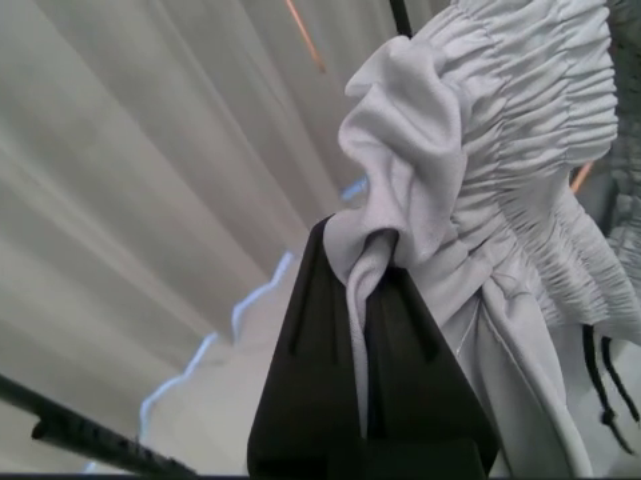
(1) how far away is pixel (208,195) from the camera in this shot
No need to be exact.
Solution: 1.2 m
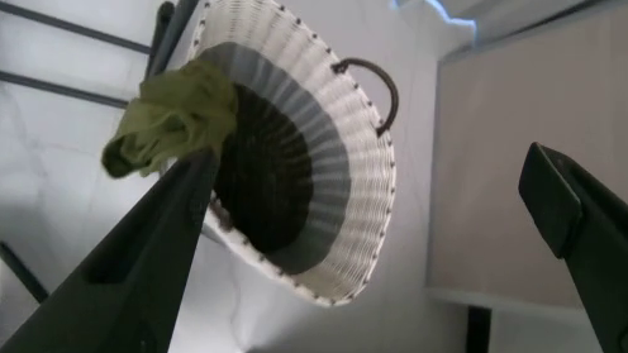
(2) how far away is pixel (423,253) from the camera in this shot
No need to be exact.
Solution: 1.3 m
